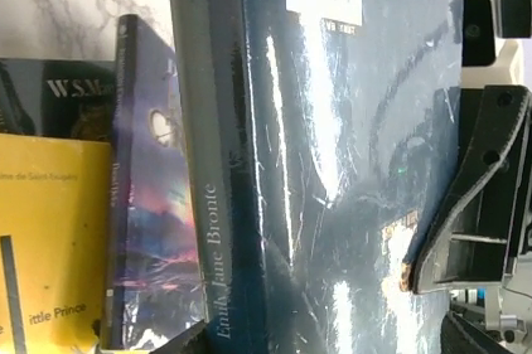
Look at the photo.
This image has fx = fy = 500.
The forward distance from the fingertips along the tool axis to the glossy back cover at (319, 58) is 3 cm.
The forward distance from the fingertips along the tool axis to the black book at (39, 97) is 17 cm.
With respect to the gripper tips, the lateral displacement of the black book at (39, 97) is 17 cm to the left.
